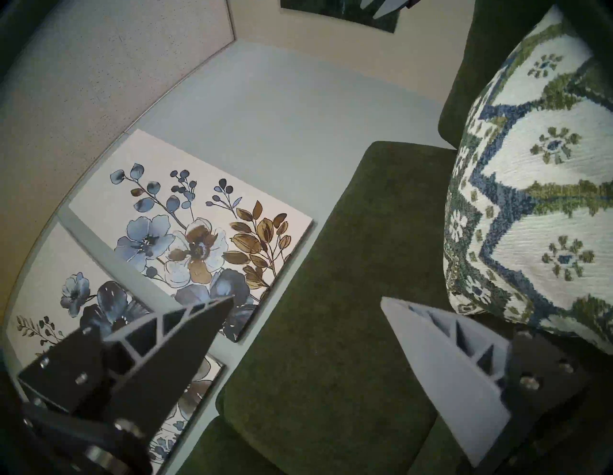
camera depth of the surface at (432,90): 4.5 feet
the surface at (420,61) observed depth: 4.1 feet
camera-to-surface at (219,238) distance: 3.3 feet
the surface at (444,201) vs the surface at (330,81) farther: the surface at (330,81)
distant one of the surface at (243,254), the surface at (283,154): the surface at (283,154)
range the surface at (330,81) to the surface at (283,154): 2.3 feet
